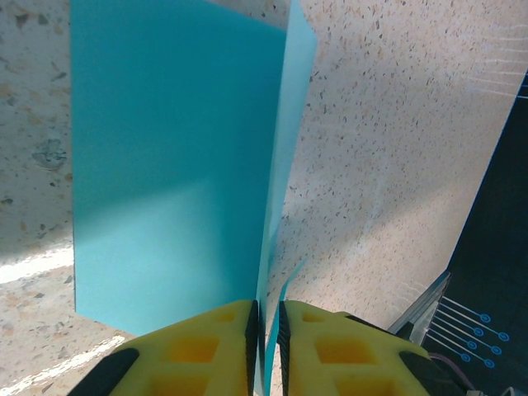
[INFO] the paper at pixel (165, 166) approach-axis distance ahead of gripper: 1.4 in
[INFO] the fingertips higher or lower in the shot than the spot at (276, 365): higher
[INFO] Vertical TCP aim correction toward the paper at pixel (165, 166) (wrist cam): up
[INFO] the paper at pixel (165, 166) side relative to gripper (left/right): left
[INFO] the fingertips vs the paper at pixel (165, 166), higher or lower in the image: lower
